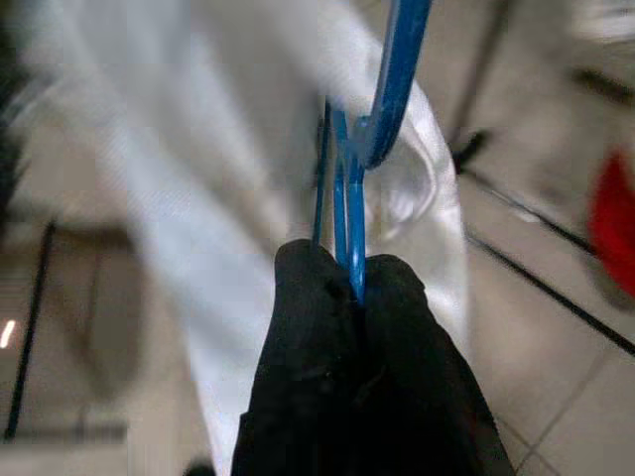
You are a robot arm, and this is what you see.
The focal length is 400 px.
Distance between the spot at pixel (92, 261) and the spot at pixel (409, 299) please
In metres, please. Roughly 1.003 m.
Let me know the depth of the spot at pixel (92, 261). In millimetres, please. Roughly 917 mm.
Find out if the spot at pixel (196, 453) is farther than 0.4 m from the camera Yes.
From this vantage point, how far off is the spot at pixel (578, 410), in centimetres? Roughly 73.1 cm.
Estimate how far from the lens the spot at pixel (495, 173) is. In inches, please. Roughly 37.4 in.
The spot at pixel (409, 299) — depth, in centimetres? Roughly 7.3 cm.
